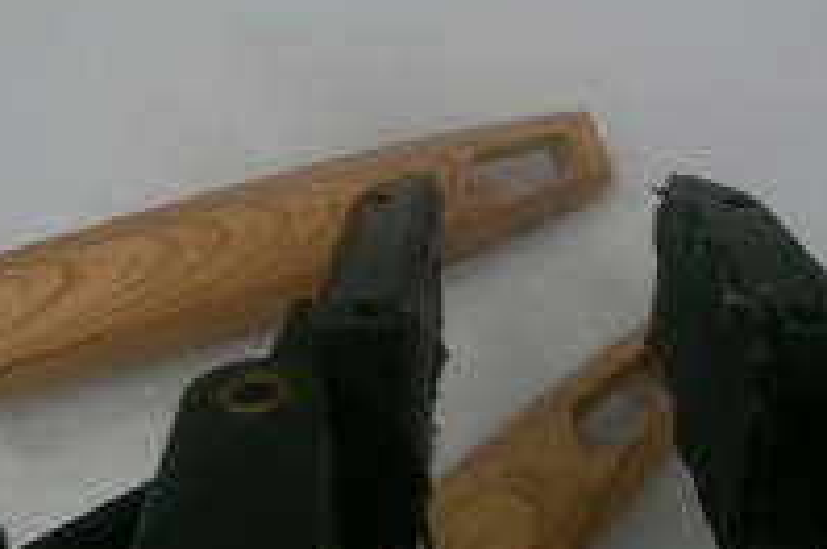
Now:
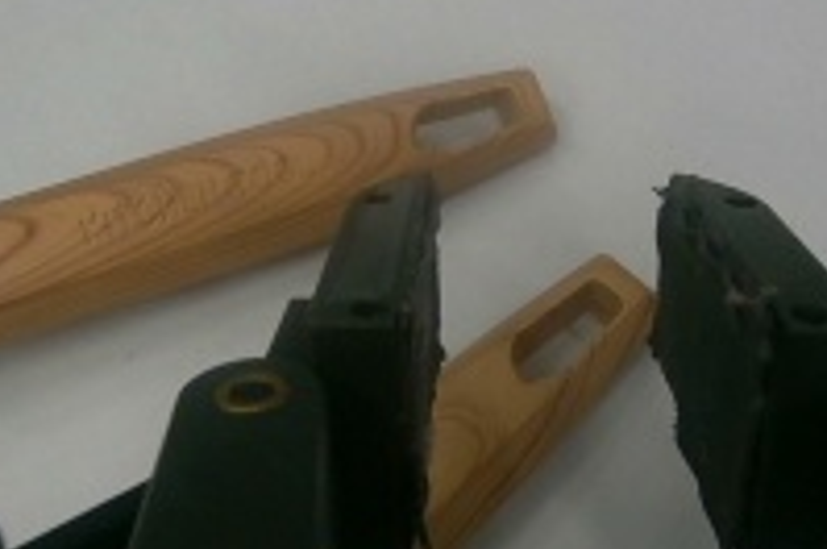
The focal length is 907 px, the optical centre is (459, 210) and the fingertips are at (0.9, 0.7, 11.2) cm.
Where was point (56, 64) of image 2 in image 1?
[89, 87]
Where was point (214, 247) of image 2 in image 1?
[262, 297]
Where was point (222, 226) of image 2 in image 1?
[271, 275]
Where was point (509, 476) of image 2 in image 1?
[570, 547]
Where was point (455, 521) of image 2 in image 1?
out of view
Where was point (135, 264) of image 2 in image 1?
[180, 314]
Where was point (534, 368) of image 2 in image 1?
[592, 433]
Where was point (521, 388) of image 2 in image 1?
[582, 459]
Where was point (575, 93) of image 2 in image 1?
[627, 133]
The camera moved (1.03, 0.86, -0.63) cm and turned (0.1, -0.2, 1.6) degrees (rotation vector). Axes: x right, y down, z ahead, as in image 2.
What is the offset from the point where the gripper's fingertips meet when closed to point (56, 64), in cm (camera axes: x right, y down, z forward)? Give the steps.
Match in image 1: (89, 87)
Lens distortion: small
Without the rotation = (89, 87) rotated by (-0.1, 0.2, -1.6) degrees = (90, 99)
Shift in y = 99 - 64 = 35 px
Pixels from centre = 99 - 210 = -111 px
Depth = (focal length * move down - pixels from centre * move ahead) / shift = (907 * 0.86 - (-111) * (-0.63)) / 35 = (780.02 - 69.93) / 35 = 710.09 / 35 = 20.3 cm
Right of the camera = (x - centre x) * depth / focal length = (56 - 459) * 20.3 / 907 = -9.0 cm
Down from the camera = (y - centre y) * depth / focal length = (64 - 210) * 20.3 / 907 = -3.3 cm
From the fingertips = (right, down, depth) - fingertips = (-9.0, -3.3, 20.3) - (0.9, 0.7, 11.2) = (-9.9, -4.0, 9.1) cm
Between the fingers? no
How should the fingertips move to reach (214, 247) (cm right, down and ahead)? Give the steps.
Match in image 1: (262, 297)
Lens distortion: small
Without the rotation = (262, 297) rotated by (-0.1, 0.2, -1.6) degrees = (268, 304)
Shift in y = 304 - 247 = 57 px
Pixels from centre = 304 - 210 = 94 px
Depth = (focal length * move down - pixels from centre * move ahead) / shift = (907 * 0.86 - 94 * (-0.63)) / 57 = (780.02 - (-59.22)) / 57 = 839.24 / 57 = 14.7 cm
Right of the camera = (x - centre x) * depth / focal length = (214 - 459) * 14.7 / 907 = -4.0 cm
Down from the camera = (y - centre y) * depth / focal length = (247 - 210) * 14.7 / 907 = 0.6 cm
From the fingertips = (right, down, depth) - fingertips = (-4.0, 0.6, 14.7) - (0.9, 0.7, 11.2) = (-4.9, -0.1, 3.5) cm
Between the fingers? no
